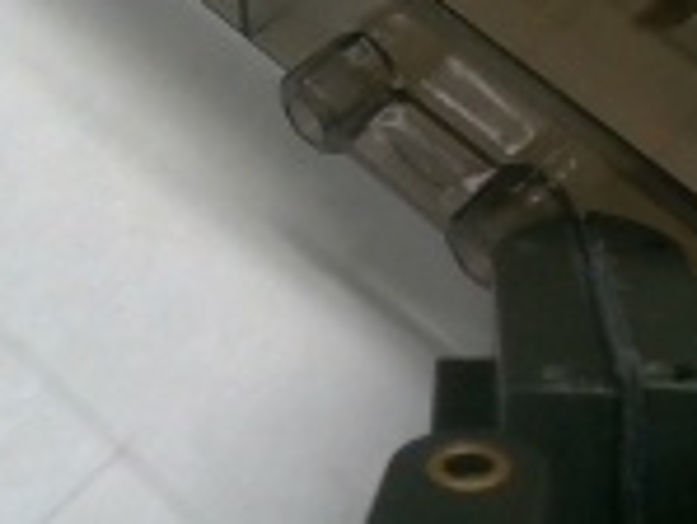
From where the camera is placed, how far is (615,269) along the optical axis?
3.35 inches

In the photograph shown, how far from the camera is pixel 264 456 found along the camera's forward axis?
0.11 m

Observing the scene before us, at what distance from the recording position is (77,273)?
0.409 ft

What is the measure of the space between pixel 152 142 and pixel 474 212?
5.2 cm

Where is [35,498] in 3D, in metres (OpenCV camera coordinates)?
(-0.032, 0.025, 0.112)

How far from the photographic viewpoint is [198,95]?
13.7cm

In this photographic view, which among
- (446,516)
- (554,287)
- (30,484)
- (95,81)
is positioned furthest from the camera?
(95,81)

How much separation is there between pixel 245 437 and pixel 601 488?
0.175 feet

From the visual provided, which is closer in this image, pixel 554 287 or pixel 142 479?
pixel 554 287

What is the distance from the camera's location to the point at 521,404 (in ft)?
0.23

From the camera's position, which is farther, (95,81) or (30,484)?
(95,81)

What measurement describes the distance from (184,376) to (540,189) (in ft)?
0.15

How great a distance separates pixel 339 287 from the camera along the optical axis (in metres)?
0.12

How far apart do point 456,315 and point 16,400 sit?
0.05 meters

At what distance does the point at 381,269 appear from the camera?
125 millimetres

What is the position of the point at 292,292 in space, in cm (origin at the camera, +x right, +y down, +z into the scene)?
(-0.6, 0.4, 12.4)

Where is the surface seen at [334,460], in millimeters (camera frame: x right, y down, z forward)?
(-1, 22, 114)

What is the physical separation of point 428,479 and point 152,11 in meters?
0.10

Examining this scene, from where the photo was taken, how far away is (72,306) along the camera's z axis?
0.403 ft

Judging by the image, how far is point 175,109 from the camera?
0.447 feet

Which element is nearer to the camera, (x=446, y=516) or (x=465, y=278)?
(x=446, y=516)

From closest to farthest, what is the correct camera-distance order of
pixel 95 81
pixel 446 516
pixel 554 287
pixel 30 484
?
1. pixel 446 516
2. pixel 554 287
3. pixel 30 484
4. pixel 95 81
